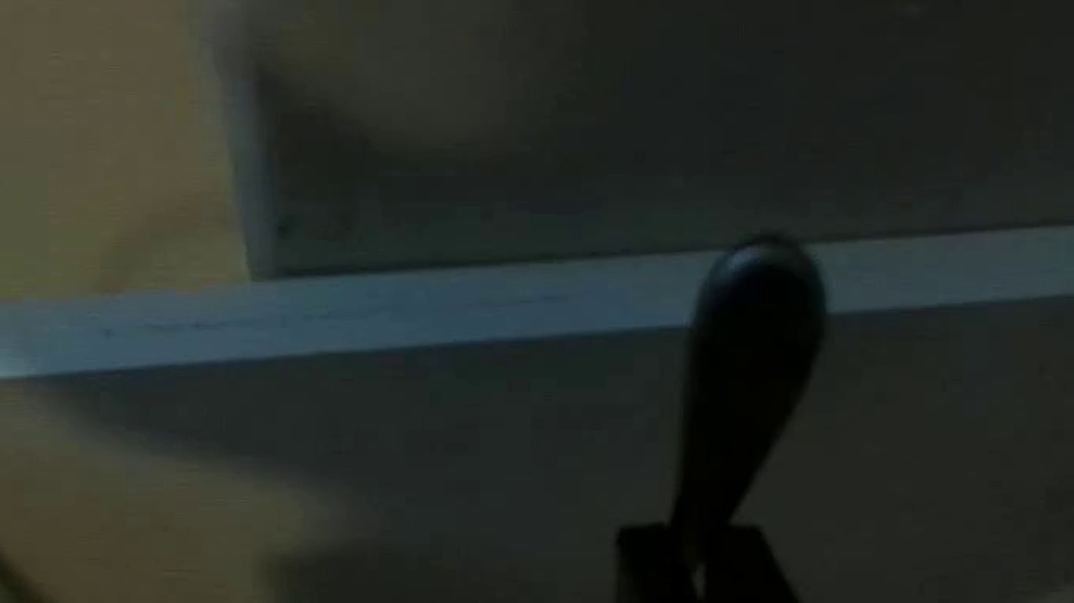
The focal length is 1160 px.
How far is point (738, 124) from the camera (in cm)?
15.5
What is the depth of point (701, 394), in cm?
12.1
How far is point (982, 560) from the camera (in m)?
0.330
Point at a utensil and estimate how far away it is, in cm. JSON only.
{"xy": [754, 349], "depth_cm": 11.2}
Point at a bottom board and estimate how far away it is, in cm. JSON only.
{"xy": [418, 308], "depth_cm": 17.4}
